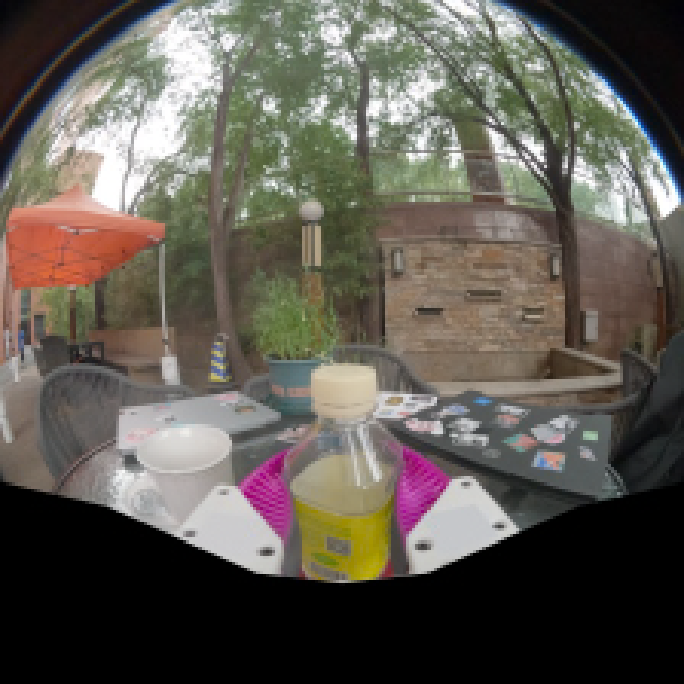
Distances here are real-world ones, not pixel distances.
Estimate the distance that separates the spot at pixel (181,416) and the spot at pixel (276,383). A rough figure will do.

218 millimeters

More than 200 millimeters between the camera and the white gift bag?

Can't see any white gift bag

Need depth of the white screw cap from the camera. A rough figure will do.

103 millimeters

